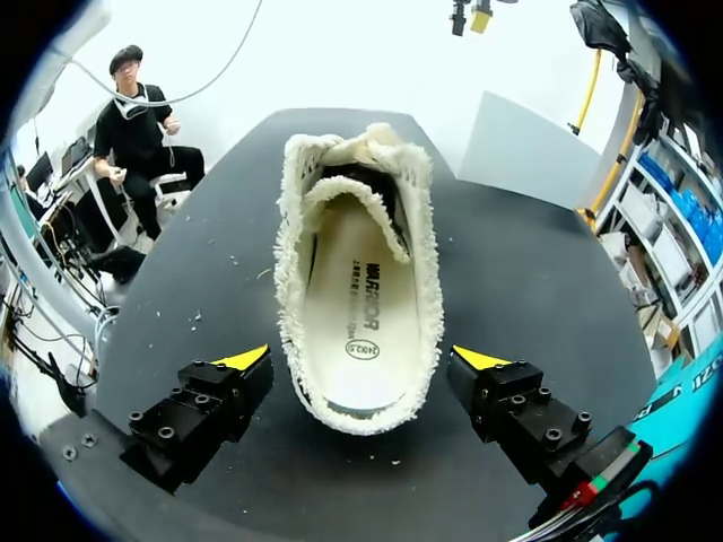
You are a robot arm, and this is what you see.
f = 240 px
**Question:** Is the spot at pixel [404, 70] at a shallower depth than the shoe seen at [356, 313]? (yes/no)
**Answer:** no

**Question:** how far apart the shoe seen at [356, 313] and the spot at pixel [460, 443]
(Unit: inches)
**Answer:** 4.2 inches

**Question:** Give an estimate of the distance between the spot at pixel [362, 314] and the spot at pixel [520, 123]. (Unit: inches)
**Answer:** 12.7 inches

